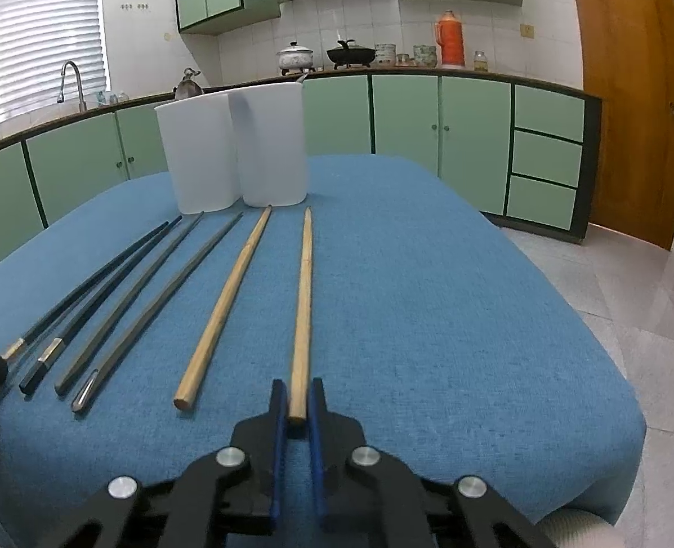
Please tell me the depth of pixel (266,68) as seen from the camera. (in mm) 2332mm
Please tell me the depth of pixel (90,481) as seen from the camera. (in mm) 87mm
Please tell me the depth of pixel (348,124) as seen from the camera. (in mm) 1795mm
